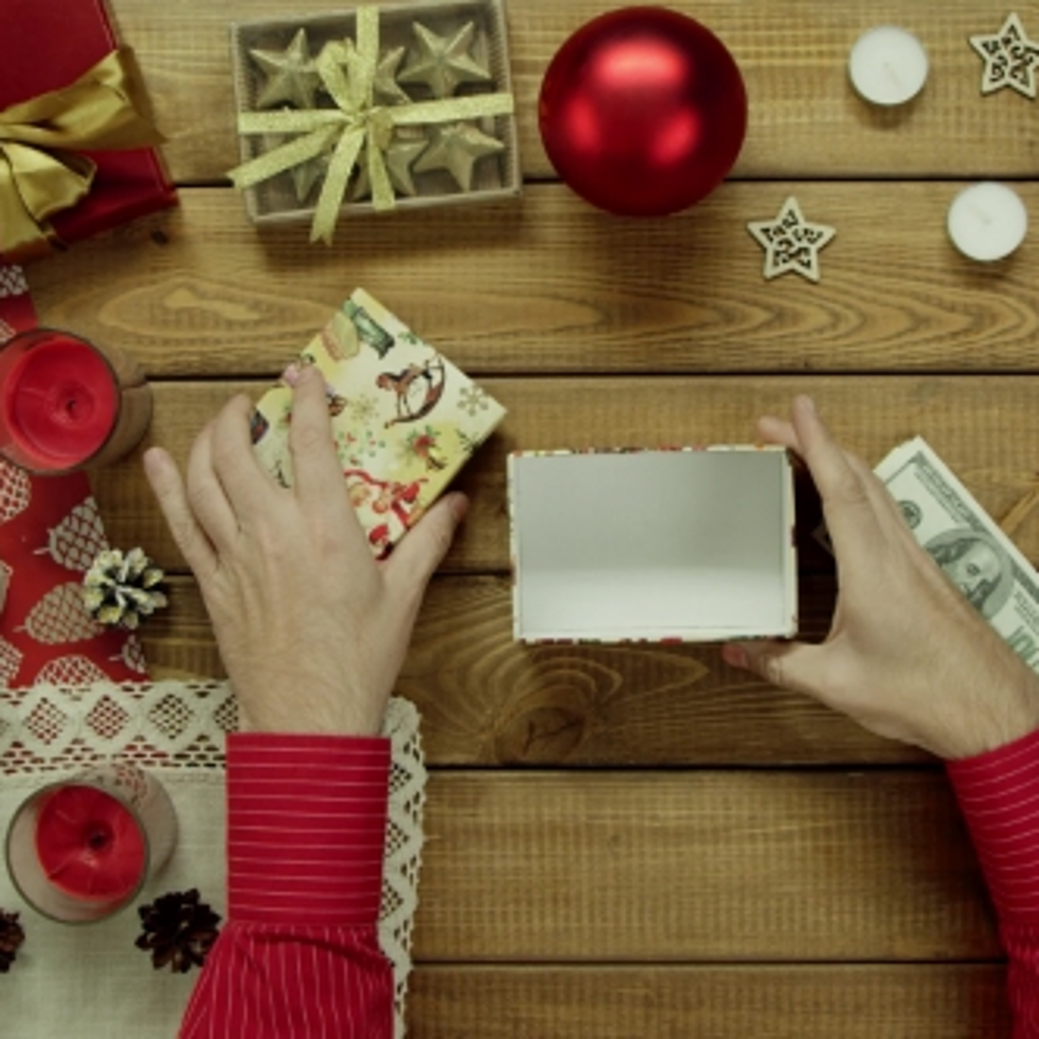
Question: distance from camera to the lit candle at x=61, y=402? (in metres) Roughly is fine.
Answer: 0.88 m

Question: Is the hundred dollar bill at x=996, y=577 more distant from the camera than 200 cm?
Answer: nope

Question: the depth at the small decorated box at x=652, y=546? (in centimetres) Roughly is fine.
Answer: 85 cm

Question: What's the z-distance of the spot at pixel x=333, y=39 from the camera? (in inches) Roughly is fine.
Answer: 35 in

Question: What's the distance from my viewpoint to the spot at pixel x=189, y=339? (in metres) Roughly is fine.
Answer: 0.90 m

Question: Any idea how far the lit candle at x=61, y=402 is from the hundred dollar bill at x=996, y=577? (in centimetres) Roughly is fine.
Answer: 45 cm

